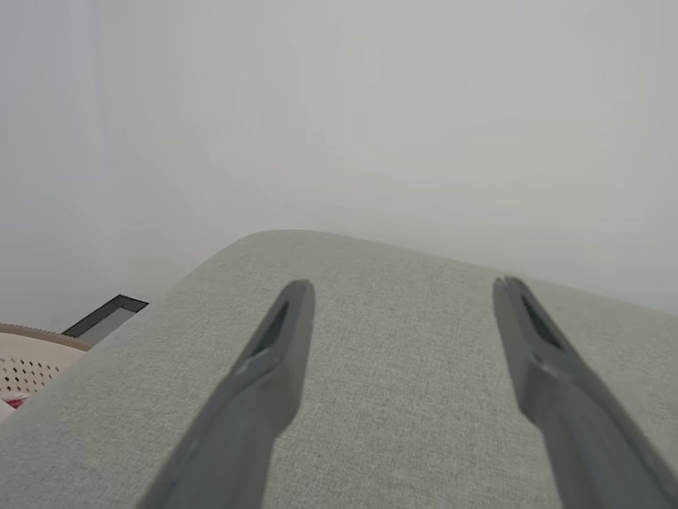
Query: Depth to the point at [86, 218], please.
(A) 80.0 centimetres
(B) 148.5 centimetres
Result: A
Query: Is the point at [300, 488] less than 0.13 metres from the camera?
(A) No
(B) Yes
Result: A
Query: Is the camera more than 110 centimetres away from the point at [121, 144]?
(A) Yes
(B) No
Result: B
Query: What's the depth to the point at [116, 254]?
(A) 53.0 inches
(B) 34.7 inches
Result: B
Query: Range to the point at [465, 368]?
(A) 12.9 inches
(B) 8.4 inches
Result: A
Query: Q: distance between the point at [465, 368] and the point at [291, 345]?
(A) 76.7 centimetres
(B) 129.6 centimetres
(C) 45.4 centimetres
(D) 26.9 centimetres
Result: D
